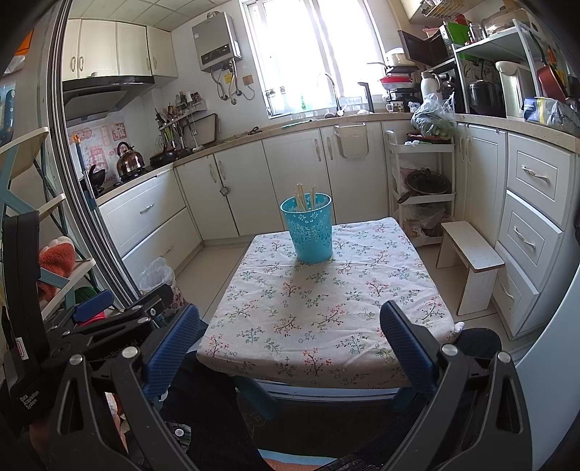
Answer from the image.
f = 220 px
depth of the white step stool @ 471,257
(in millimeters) 646 millimeters.
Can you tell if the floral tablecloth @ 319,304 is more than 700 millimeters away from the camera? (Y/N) N.
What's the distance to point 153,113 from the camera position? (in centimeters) 158.3 centimeters.
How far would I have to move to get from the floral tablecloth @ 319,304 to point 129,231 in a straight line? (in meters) 1.218 meters.
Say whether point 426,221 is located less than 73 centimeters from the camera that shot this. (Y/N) N.
